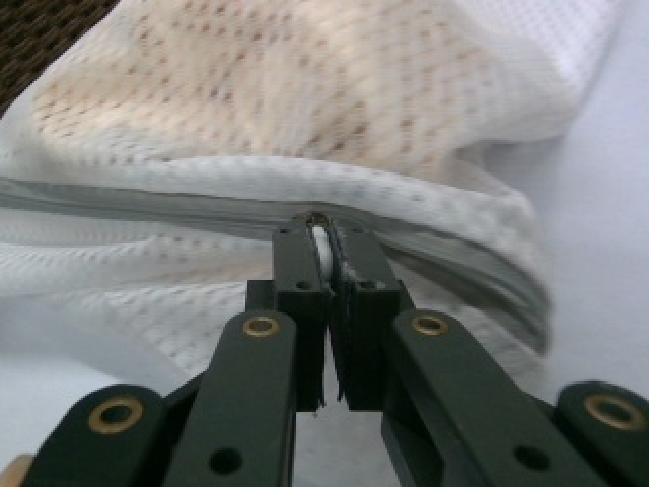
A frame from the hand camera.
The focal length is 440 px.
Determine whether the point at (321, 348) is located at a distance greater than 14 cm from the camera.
Nope
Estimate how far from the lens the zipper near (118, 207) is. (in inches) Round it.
Around 5 in.
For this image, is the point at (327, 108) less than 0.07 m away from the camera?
Nope
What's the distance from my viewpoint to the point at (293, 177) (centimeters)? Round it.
11 cm.
